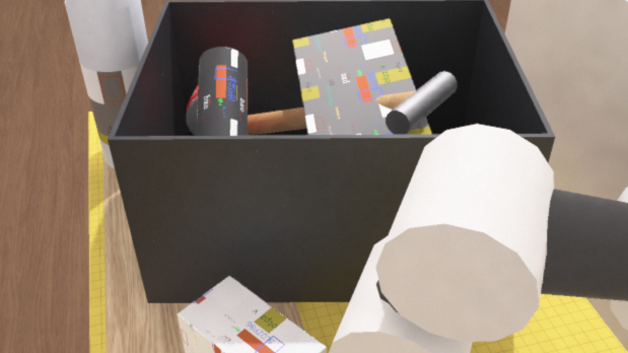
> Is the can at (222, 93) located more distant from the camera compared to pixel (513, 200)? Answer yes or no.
yes
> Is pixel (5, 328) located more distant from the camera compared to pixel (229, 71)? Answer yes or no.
yes
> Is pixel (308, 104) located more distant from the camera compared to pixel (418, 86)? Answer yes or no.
no
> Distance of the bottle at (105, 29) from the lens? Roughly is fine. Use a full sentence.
The bottle at (105, 29) has a depth from the camera of 79cm.
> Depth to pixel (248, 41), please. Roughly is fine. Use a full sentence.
Pixel (248, 41) is at a depth of 86cm.
